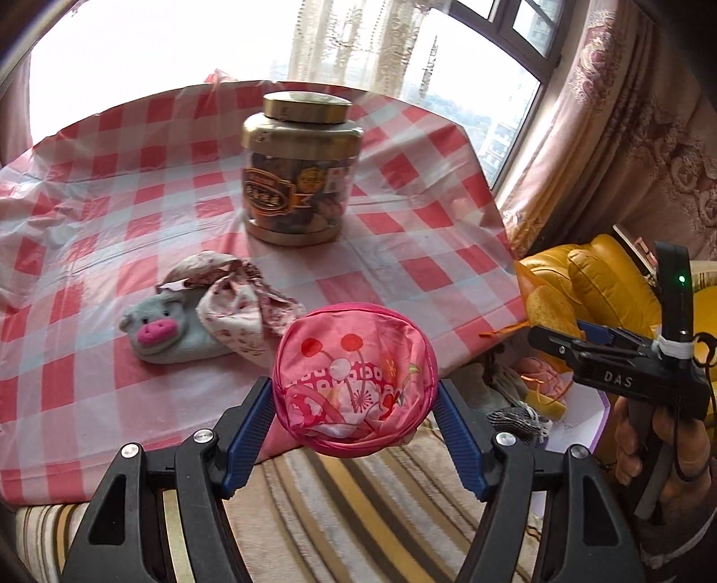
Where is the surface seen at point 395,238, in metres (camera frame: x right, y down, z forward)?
(0.058, -0.100, 0.375)

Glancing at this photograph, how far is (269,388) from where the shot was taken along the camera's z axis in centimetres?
10.7

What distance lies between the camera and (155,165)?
38.4 centimetres

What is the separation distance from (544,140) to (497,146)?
464 mm

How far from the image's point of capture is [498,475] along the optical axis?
2.41 inches

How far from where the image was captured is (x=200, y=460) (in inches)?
2.43

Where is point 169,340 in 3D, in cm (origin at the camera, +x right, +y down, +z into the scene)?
(-15.0, 2.5, 18.9)

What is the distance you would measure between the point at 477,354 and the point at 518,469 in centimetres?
24.3

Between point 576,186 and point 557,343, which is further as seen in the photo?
point 576,186

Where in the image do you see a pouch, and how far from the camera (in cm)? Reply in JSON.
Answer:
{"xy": [354, 377], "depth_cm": 10.1}

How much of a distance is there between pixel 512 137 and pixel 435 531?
1738mm

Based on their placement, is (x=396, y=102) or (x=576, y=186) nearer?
(x=396, y=102)

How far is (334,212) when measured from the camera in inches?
12.30

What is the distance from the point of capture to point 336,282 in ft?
0.972

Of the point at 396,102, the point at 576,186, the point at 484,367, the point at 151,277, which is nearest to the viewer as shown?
the point at 151,277

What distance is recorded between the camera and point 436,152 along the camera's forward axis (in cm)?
41.6

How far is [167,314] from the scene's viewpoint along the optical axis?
0.659ft

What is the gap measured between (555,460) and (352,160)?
30.2 cm
